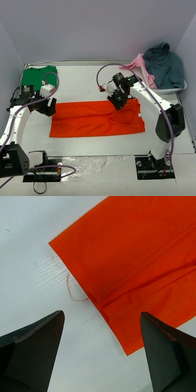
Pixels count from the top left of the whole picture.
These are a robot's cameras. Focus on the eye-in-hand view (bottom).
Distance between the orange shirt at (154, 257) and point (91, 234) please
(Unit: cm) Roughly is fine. 11 cm or so.
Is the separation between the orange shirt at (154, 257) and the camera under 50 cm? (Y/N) Y
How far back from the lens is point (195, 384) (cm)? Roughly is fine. Estimated at 6 cm.
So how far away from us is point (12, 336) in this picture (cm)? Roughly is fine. 9 cm from the camera.
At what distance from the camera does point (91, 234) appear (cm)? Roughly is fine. Depth: 25 cm.
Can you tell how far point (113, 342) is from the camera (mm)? 287 mm from the camera.
